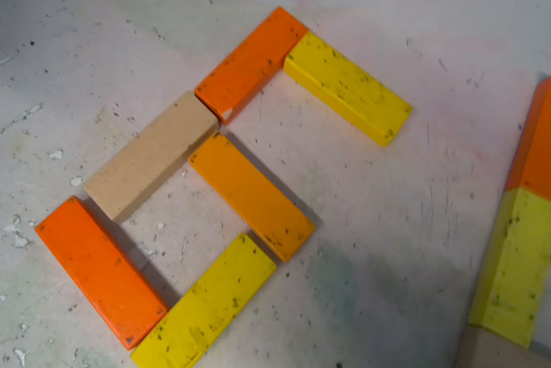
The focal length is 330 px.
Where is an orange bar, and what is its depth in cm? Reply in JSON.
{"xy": [541, 163], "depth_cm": 21.9}
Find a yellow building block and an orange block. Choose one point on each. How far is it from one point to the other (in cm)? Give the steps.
Yellow building block: at (317, 66), depth ≈ 23.0 cm
Orange block: at (112, 283), depth ≈ 19.3 cm
Offset across the image ≈ 18.4 cm
Depth offset = 23.0 - 19.3 = 3.7 cm
Straight-line distance = √(offset across the image² + depth offset²) = √(18.4² + 3.7²) = 18.8 cm
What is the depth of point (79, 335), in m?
0.198
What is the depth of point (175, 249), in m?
0.213
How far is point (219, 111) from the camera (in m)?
0.221
